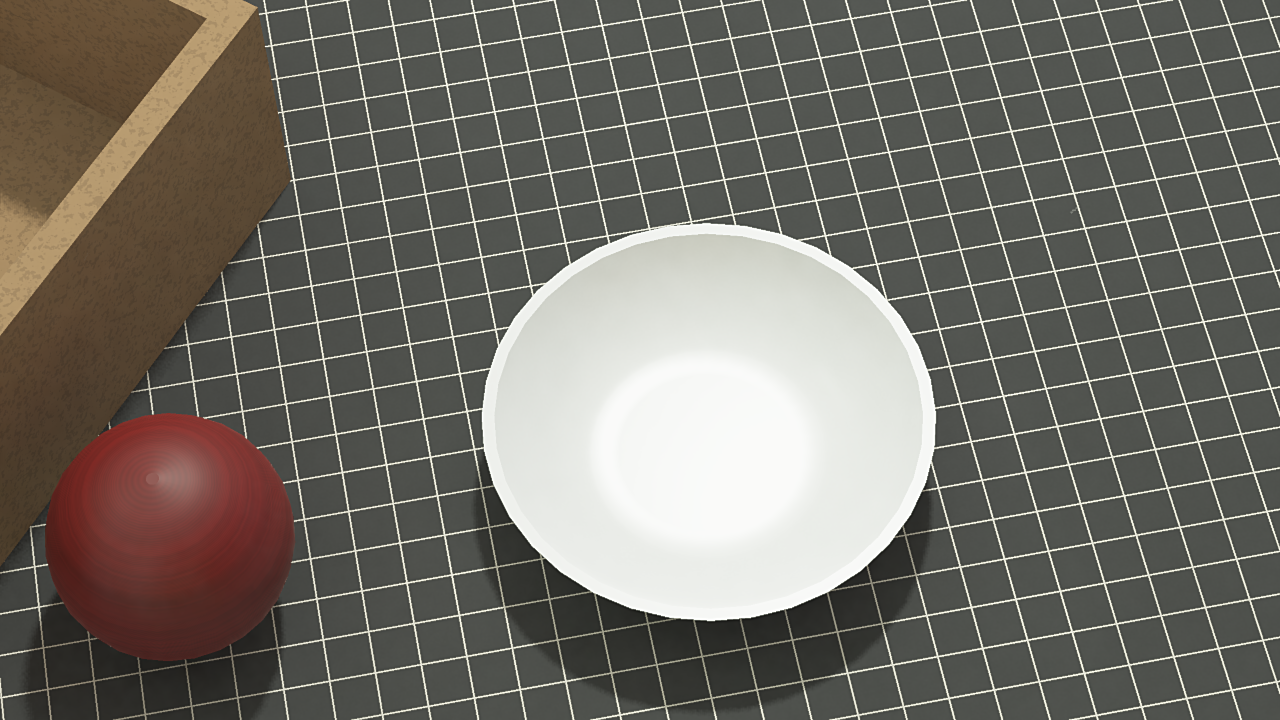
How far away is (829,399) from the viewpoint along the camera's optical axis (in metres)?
0.765

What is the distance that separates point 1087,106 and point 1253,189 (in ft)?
0.161

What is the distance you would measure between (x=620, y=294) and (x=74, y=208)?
0.140m

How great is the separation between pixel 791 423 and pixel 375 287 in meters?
0.114

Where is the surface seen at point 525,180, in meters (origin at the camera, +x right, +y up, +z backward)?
(-0.030, 0.047, -0.804)

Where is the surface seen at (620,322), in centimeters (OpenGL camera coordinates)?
(-0.5, 0.9, -77.2)

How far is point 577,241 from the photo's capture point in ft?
2.608

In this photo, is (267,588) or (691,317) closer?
(267,588)

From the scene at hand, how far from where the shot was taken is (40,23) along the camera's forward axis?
0.789 m

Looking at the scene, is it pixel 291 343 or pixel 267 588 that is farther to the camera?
pixel 291 343

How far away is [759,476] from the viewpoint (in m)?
0.755

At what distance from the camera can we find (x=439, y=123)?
0.814 m

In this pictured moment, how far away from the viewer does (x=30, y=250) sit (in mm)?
706

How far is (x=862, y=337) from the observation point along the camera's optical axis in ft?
2.500

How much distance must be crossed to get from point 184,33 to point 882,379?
7.50 inches

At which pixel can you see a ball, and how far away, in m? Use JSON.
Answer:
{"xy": [169, 537], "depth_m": 0.692}

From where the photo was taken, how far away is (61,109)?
0.813 metres
